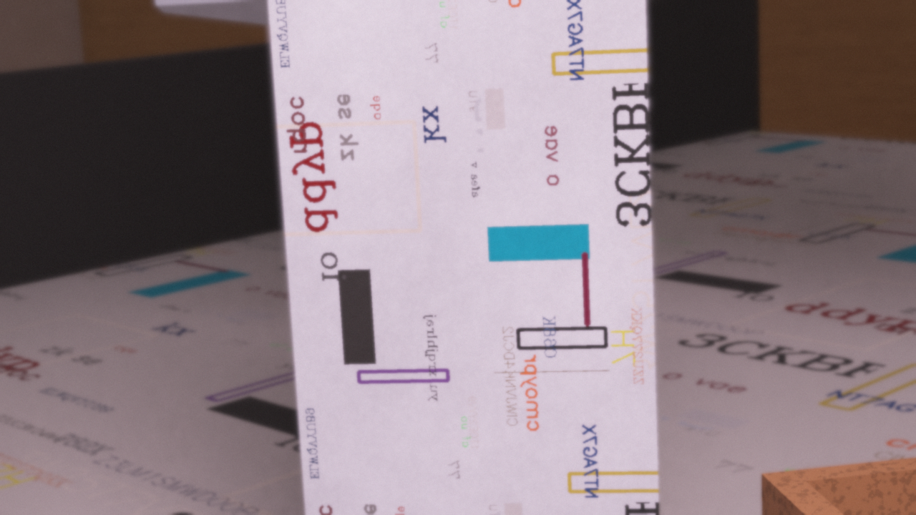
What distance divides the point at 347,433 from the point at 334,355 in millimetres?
17

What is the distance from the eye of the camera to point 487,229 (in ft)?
1.057

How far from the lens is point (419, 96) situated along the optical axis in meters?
0.318

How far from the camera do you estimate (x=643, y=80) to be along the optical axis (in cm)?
31.3

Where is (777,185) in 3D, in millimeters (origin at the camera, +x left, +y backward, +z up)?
(-197, -1009, 44)

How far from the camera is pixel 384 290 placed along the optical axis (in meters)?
0.327

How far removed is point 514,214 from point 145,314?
1.517 ft

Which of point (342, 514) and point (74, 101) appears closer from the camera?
point (342, 514)

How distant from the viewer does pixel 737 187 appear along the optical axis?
1.009m

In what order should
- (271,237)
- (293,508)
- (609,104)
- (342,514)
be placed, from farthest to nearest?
(271,237) → (293,508) → (342,514) → (609,104)

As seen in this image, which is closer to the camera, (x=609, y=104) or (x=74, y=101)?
(x=609, y=104)

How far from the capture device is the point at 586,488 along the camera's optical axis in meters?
0.331

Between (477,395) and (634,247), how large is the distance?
44 millimetres

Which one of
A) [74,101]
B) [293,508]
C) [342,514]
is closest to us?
[342,514]

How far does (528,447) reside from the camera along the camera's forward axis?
0.331 m

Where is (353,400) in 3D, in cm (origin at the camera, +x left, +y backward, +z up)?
(2.1, -33.3, -2.9)

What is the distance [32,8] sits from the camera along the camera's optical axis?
14.214 ft

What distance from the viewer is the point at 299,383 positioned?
0.333 meters

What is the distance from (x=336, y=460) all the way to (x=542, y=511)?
43 millimetres

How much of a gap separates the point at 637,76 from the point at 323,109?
0.202 ft

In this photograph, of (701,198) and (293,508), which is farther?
(701,198)

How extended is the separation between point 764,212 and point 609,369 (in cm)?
61.7

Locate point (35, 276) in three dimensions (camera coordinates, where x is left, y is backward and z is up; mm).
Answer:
(216, -837, -10)
